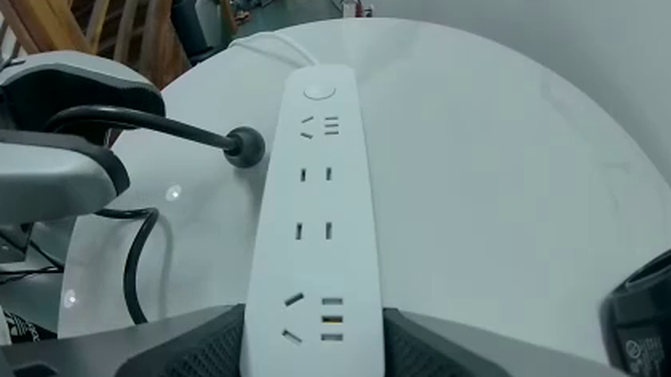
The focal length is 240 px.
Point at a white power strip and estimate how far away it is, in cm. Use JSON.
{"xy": [313, 312], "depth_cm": 8.4}
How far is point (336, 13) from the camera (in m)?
2.335
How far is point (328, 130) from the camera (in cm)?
12.3
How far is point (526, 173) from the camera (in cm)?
14.6
